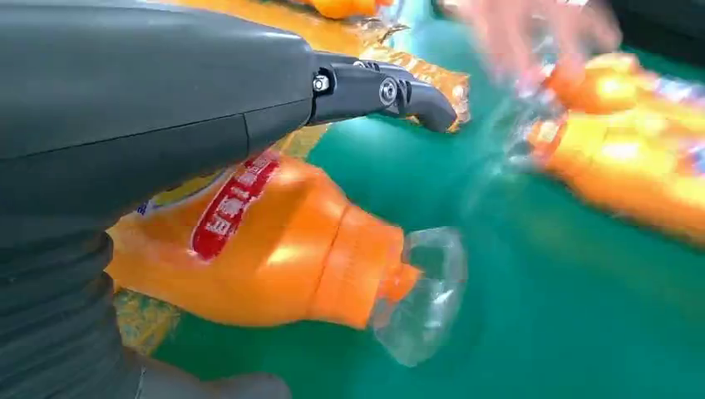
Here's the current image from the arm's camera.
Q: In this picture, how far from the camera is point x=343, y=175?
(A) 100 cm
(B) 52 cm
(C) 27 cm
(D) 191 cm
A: C
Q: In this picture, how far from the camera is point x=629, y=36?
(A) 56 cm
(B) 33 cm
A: A
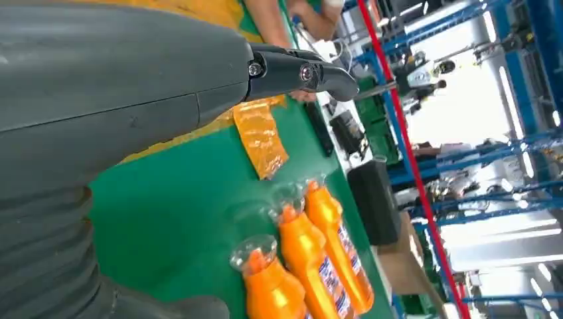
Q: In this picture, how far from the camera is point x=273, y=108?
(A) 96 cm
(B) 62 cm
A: B
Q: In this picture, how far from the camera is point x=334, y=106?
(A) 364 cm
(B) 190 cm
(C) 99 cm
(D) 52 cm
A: C
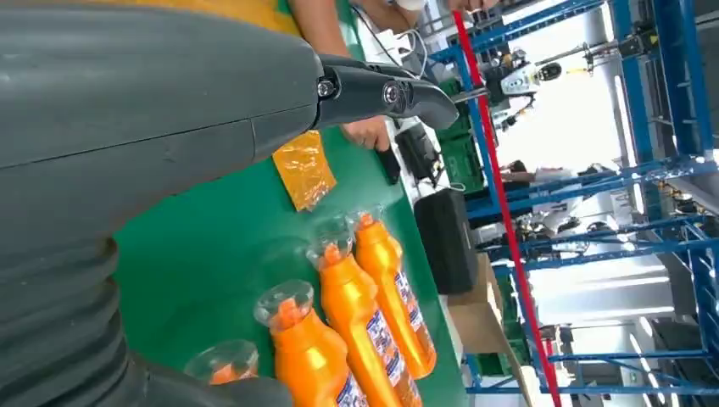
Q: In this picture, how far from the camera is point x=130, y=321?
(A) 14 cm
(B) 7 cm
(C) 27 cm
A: C
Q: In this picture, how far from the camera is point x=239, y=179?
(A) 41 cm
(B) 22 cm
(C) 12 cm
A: A
